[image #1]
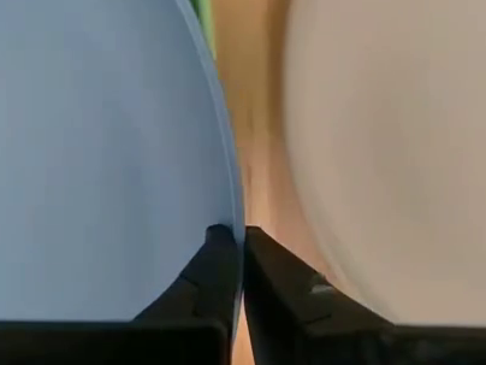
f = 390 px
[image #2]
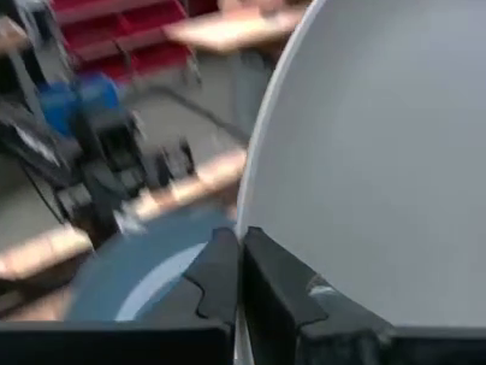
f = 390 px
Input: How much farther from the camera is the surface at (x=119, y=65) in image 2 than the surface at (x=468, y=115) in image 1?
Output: 315.0 cm.
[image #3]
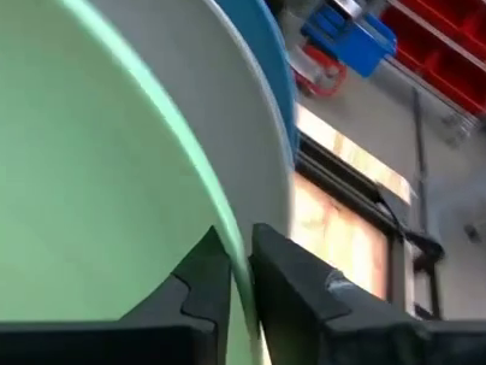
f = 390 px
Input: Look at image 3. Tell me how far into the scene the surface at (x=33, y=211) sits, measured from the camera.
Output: 12.2 cm.
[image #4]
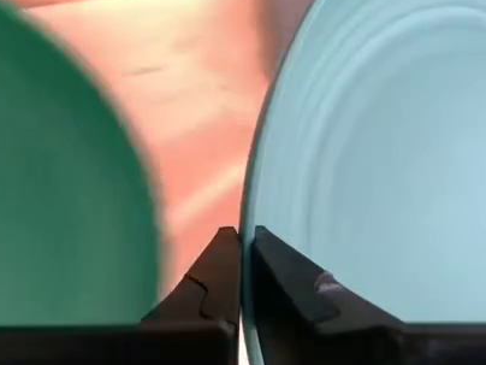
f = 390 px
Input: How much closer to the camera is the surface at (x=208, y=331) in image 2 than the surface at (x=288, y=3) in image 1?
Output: 10.5 cm.
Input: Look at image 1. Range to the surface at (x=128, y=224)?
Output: 13.4 cm.
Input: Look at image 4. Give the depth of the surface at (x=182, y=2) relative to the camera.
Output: 20.5 cm.
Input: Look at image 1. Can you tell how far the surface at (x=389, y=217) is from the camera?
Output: 16.9 cm.
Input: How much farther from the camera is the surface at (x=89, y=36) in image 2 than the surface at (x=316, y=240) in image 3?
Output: 260.0 cm.
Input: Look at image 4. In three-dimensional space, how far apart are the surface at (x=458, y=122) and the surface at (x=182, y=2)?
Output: 14.5 cm.
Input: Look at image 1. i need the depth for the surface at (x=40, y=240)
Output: 13.8 cm.
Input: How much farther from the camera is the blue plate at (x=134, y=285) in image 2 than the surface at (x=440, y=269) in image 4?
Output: 20.9 cm.
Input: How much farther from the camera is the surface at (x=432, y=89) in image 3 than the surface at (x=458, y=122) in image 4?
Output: 299.7 cm.
